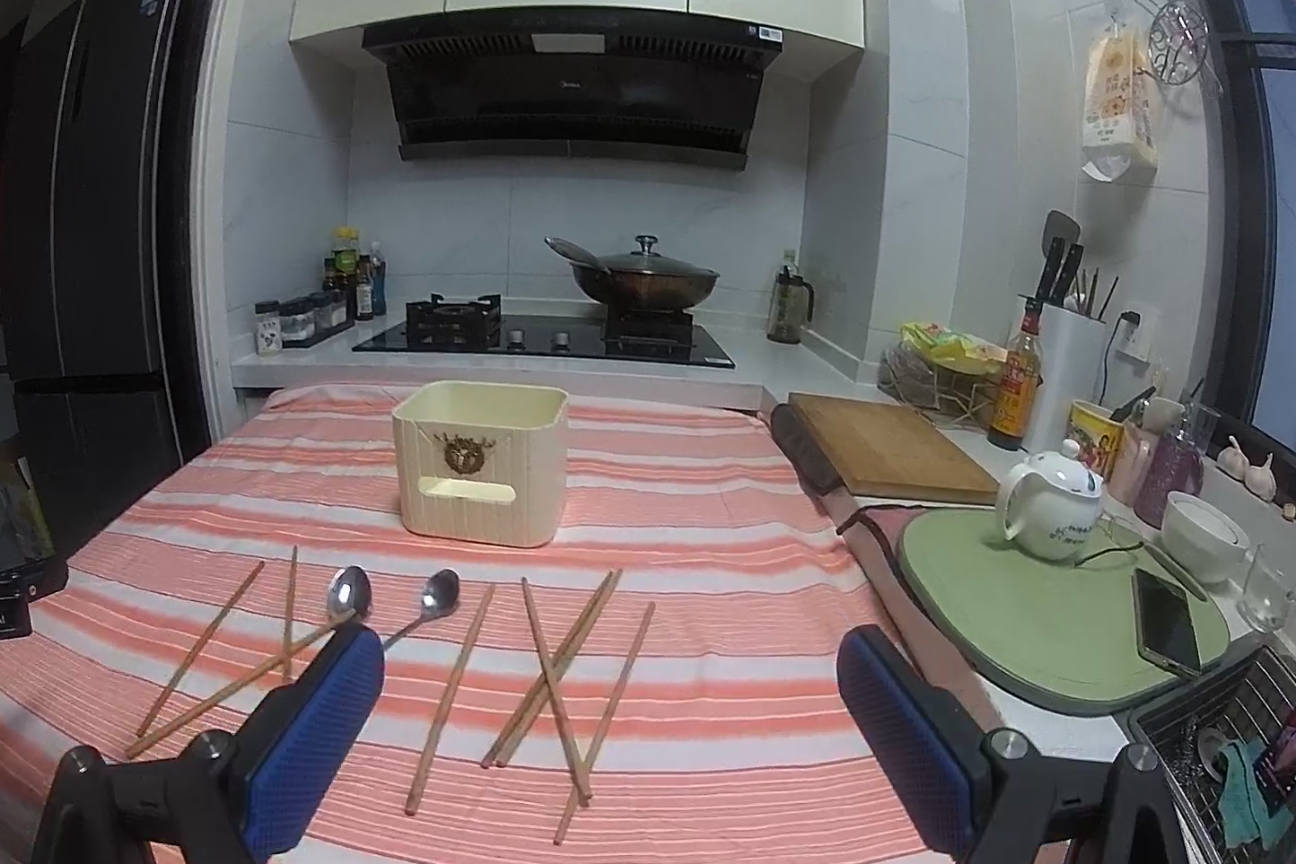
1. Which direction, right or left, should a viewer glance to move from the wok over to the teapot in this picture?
Right.
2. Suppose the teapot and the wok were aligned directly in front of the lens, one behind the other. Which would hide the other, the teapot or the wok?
The teapot.
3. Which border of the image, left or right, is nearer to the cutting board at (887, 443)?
Right.
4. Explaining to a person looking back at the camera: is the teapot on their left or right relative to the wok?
Left.
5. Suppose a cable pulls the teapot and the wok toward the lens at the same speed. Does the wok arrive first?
No.
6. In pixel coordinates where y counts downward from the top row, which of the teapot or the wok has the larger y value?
The teapot.
